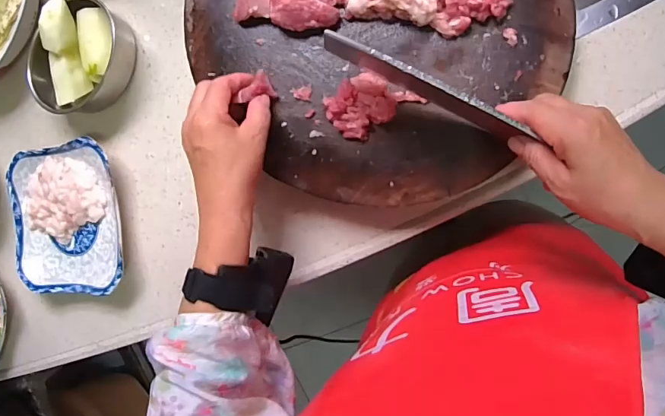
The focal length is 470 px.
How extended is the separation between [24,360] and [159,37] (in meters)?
0.52

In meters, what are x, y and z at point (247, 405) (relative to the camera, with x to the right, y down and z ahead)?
(-0.063, 0.156, 0.336)

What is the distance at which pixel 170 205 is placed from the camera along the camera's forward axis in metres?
0.49

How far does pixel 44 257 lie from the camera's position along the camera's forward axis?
51.2 centimetres

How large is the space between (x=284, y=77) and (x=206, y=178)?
12.4 cm

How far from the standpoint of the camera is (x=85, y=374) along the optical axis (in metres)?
1.13

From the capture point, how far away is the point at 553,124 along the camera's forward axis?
0.889ft

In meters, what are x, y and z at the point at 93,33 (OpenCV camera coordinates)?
(-0.266, -0.188, 0.442)

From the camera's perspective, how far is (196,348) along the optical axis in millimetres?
325

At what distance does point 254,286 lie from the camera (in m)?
0.36

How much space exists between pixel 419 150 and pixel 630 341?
9.97 inches

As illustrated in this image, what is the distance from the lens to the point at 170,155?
48.6 centimetres

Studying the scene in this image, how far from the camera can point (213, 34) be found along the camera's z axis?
0.43 meters

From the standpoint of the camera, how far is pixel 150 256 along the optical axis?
1.642ft

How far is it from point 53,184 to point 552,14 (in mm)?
575

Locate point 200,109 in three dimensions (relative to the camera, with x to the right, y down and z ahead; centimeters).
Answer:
(-10.5, -7.7, 35.3)
